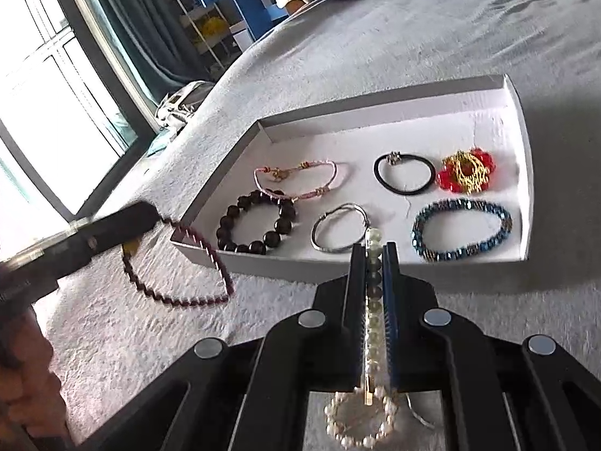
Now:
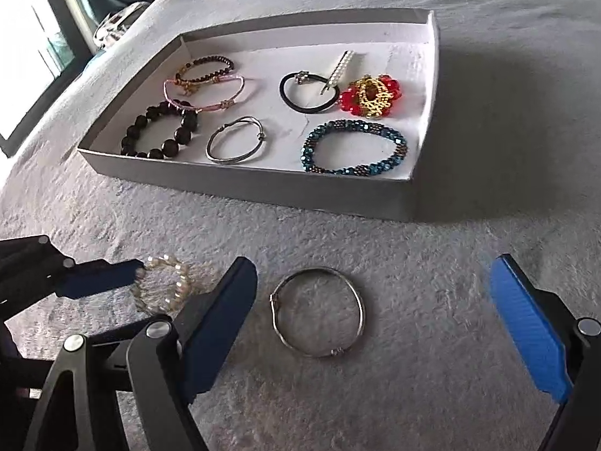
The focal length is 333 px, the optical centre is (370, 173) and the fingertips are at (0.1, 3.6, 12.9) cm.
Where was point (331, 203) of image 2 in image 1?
[449, 285]
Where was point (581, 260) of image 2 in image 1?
out of view
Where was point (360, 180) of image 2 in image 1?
[477, 264]
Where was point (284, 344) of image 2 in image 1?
[419, 420]
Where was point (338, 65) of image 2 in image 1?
[427, 141]
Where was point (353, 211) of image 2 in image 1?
[470, 289]
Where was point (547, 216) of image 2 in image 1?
out of view
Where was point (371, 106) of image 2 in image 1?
[470, 182]
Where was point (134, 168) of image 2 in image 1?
[237, 262]
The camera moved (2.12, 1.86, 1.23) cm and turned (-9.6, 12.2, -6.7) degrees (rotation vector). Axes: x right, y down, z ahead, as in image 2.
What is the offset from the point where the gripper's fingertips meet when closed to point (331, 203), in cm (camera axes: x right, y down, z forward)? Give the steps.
Same point in image 1: (449, 285)
Lens distortion: too large to triangulate
Depth by eye: about 17.5 cm
Right of the camera = (x - centre x) * depth / focal length = (331 - 370) * 17.5 / 333 = -2.0 cm
Down from the camera = (y - centre y) * depth / focal length = (203 - 173) * 17.5 / 333 = 1.6 cm
From the fingertips = (right, down, depth) - fingertips = (-2.0, 1.6, 17.5) - (0.1, 3.6, 12.9) = (-2.1, -2.0, 4.6) cm
Between the fingers? no
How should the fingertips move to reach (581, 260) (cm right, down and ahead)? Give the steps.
Same point in image 1: out of view, so can't triangulate
Depth by eye: about 14.8 cm
Right of the camera: about 11.3 cm
Down from the camera: about 4.7 cm
From the fingertips = (right, down, depth) - fingertips = (11.3, 4.7, 14.8) - (0.1, 3.6, 12.9) = (11.2, 1.1, 1.9) cm
Between the fingers? no
